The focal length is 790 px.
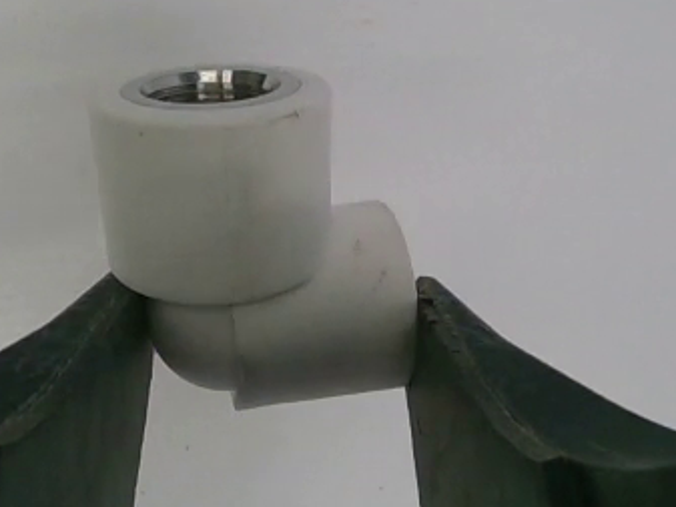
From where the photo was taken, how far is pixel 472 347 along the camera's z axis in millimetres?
105

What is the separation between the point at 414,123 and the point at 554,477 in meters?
0.244

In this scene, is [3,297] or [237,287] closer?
[237,287]

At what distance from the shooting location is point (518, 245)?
331 millimetres

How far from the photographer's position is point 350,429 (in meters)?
0.306

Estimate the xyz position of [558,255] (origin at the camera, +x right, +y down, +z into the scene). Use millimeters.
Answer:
(94, 0, 343)

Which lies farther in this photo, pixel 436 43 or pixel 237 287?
pixel 436 43

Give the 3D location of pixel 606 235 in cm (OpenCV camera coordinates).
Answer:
(11.9, -0.8, 35.5)

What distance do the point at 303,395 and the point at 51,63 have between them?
154 millimetres

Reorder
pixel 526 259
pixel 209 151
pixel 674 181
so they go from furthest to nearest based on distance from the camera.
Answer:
pixel 674 181
pixel 526 259
pixel 209 151

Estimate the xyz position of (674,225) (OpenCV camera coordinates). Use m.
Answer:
(0.157, -0.014, 0.375)

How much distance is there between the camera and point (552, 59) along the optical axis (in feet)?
1.065

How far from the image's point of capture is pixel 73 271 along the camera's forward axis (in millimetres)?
246

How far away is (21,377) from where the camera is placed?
0.090 m

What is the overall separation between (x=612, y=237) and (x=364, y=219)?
0.845 feet

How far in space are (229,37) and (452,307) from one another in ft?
0.543

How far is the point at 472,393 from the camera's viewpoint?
3.55 inches

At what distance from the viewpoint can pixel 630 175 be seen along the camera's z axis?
1.170 feet

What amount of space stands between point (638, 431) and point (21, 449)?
58 mm

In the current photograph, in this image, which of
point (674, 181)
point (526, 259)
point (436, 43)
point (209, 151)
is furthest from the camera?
point (674, 181)

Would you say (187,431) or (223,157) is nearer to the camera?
(223,157)

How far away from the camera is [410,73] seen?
0.961 feet
